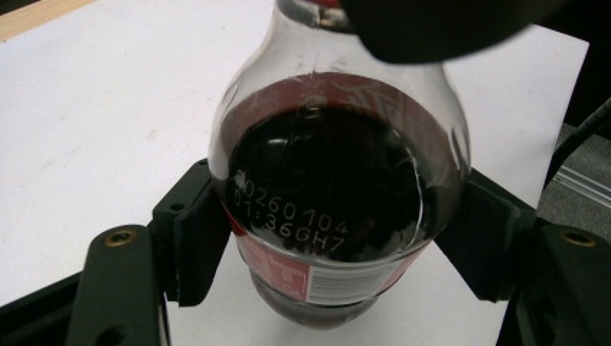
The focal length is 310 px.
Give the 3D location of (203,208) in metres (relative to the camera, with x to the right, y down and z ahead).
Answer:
(-0.026, 0.009, 0.081)

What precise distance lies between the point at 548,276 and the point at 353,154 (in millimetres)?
46

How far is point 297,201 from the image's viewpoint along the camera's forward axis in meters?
0.07

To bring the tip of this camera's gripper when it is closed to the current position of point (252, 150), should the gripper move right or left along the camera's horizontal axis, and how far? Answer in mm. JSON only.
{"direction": "left", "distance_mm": 21}

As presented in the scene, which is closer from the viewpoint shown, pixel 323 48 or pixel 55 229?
pixel 323 48

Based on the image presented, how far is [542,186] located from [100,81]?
1.279 feet

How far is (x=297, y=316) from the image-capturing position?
0.359ft

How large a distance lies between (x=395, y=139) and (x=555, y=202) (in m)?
1.13

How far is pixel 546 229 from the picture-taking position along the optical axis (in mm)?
69

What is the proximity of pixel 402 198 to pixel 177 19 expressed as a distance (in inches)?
14.76

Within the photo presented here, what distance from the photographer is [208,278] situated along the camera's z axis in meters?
0.08

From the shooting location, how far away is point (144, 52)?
12.44 inches

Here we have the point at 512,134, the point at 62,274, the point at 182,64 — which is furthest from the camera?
the point at 182,64

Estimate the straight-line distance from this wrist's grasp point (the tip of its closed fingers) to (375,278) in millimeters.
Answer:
40

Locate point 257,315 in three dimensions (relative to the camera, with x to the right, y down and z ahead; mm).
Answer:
(-28, 83, 183)

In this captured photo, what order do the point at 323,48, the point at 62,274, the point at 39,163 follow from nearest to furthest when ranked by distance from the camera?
the point at 323,48, the point at 62,274, the point at 39,163

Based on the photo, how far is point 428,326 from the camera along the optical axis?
18.3cm

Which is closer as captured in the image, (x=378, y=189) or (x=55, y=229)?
(x=378, y=189)

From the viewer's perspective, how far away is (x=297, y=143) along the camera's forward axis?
0.07 metres

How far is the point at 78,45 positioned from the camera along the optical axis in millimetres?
318

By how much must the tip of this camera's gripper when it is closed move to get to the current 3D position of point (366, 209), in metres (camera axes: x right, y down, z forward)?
(0.004, 0.000, -0.046)

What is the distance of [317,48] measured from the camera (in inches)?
2.40

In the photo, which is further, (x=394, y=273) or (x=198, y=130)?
(x=198, y=130)

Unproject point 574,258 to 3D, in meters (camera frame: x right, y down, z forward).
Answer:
(0.053, 0.017, 0.061)

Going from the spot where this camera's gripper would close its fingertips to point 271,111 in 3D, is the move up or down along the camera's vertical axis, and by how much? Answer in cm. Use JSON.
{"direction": "up", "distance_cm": 2.1}

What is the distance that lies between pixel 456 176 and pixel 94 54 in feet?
1.19

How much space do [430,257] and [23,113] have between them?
0.34m
